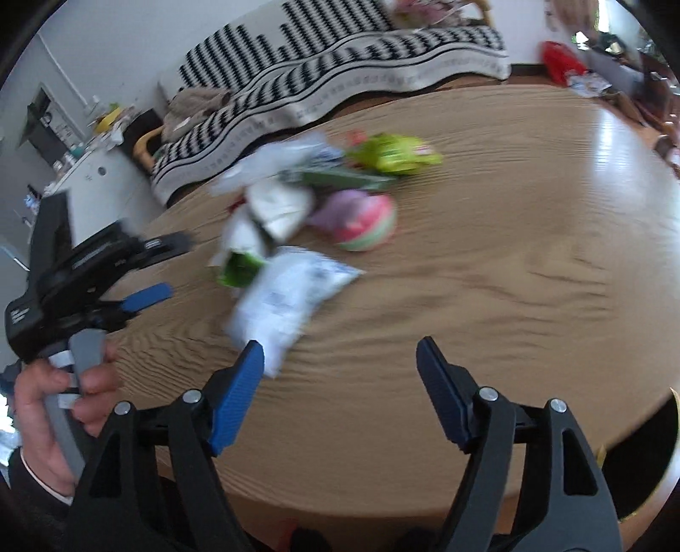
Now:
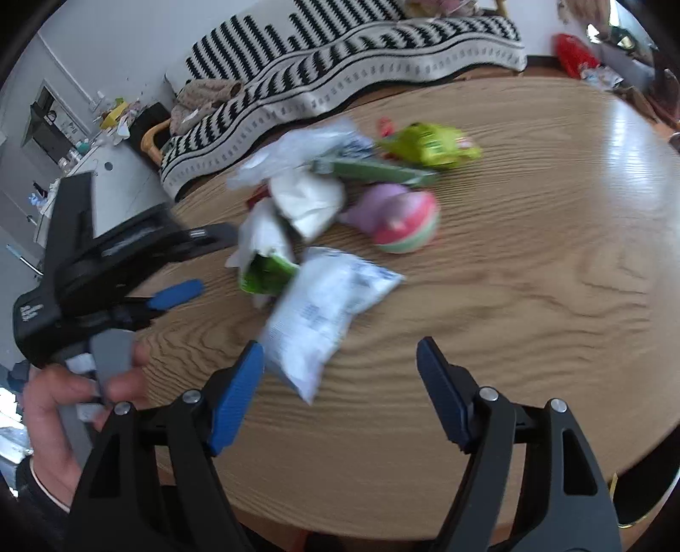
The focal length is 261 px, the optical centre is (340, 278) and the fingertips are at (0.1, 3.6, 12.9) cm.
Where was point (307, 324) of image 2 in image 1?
[273, 312]
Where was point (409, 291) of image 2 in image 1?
[365, 283]
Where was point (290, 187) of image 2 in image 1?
[264, 194]
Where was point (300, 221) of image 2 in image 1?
[272, 223]
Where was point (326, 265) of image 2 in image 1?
[289, 260]
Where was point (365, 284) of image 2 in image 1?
[323, 277]
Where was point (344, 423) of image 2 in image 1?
[308, 402]
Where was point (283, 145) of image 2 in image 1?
[258, 157]
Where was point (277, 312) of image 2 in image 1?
[247, 301]
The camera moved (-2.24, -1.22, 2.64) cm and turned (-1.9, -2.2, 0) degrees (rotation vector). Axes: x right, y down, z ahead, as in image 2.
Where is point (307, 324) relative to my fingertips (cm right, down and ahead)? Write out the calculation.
Match in image 1: (273, 312)
Lens distortion: too large to triangulate
Estimated depth: about 15.8 cm
Right of the camera = (x - centre x) * depth / focal length = (307 - 340) * 15.8 / 261 = -2.0 cm
Down from the camera = (y - centre y) * depth / focal length = (324 - 278) * 15.8 / 261 = 2.8 cm
Offset = (right, down, depth) - fingertips = (-2.0, 2.8, 15.8) - (0.1, 3.6, 12.9) = (-2.1, -0.8, 2.9) cm
If I closed now, would that point be between the fingertips? no
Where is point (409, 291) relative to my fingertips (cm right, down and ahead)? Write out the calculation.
Match in image 1: (365, 283)
Lens distortion: small
Without the rotation = (365, 283) rotated by (1.9, 2.2, 0) degrees = (375, 274)
Parallax in x = 375 - 409 = -34 px
Pixels from centre = 375 - 340 = 35 px
Depth = (focal length * move right - pixels from centre * move ahead) / parallax = (261 * (-2.24) - 35 * 2.64) / (-34) = (-584.64 - 92.4) / (-34) = -677.04 / (-34) = 19.9 cm
Right of the camera = (x - centre x) * depth / focal length = (409 - 340) * 19.9 / 261 = 5.3 cm
Down from the camera = (y - centre y) * depth / focal length = (291 - 278) * 19.9 / 261 = 1.0 cm
Offset = (right, down, depth) - fingertips = (5.3, 1.0, 19.9) - (0.1, 3.6, 12.9) = (5.2, -2.6, 7.0) cm
If I closed now, would that point be between the fingertips? no
